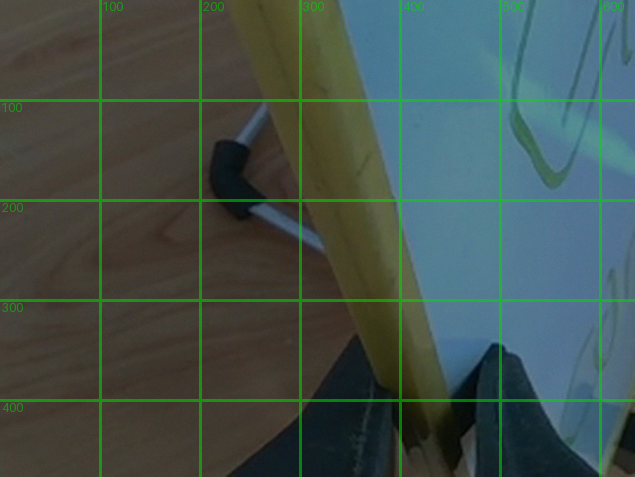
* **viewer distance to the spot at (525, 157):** 13.0 cm
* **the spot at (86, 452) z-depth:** 28.4 cm
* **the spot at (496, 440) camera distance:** 10.2 cm
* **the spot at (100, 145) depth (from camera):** 31.4 cm
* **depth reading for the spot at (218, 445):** 29.4 cm
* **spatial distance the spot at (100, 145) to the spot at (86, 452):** 9.1 cm
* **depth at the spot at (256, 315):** 30.9 cm
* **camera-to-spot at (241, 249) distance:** 31.5 cm
